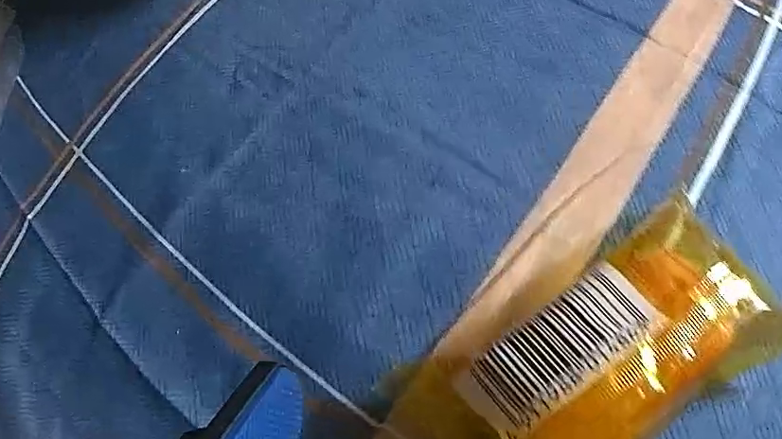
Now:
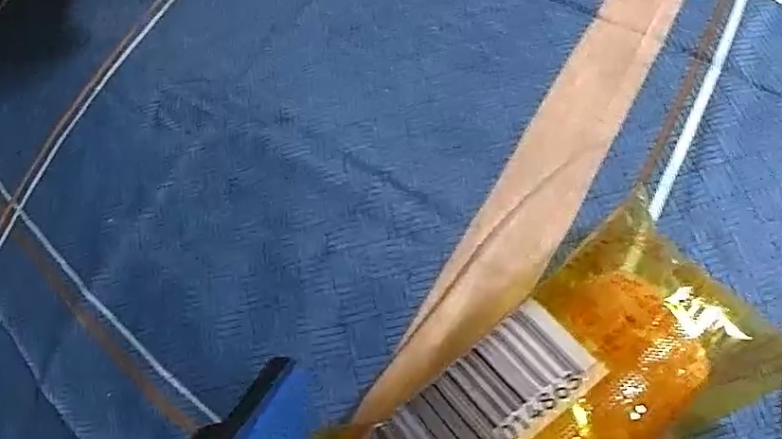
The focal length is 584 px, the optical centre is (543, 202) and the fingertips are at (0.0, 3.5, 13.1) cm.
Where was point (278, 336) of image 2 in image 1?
[356, 286]
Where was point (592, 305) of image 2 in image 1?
[651, 270]
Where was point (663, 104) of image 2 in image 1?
[699, 119]
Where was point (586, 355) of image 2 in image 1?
[650, 307]
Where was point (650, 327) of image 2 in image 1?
[697, 291]
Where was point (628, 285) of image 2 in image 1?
[678, 257]
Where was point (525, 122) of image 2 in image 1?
[585, 121]
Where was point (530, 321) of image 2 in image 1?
[605, 277]
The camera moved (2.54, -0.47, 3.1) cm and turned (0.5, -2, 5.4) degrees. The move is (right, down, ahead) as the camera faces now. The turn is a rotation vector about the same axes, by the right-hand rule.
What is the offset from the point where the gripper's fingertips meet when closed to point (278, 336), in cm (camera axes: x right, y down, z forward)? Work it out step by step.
Match in image 1: (356, 286)
Lens distortion: too large to triangulate
Estimated depth ~ 15.3 cm
Right of the camera ~ -7.7 cm
Down from the camera ~ 3.9 cm
Offset = (right, down, depth) - fingertips = (-7.7, 3.9, 15.3) - (0.0, 3.5, 13.1) = (-7.7, 0.4, 2.2) cm
Between the fingers? no
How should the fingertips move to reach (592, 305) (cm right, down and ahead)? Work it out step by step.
Match in image 1: (651, 270)
Lens distortion: small
Corrected for the turn = (651, 270) rotated by (-0.5, 2, -5.4) degrees = (679, 264)
Parallax in x = 679 - 592 = 87 px
Pixels from centre = 679 - 543 = 136 px
Depth = (focal length * move right - pixels from centre * move ahead) / parallax = (584 * 2.54 - 136 * 3.1) / 87 = (1483.36 - 421.6) / 87 = 1061.76 / 87 = 12.2 cm
Right of the camera = (x - centre x) * depth / focal length = (592 - 543) * 12.2 / 584 = 1.0 cm
Down from the camera = (y - centre y) * depth / focal length = (305 - 202) * 12.2 / 584 = 2.2 cm
Offset = (right, down, depth) - fingertips = (1.0, 2.2, 12.2) - (0.0, 3.5, 13.1) = (1.0, -1.3, -0.9) cm
Between the fingers? maybe
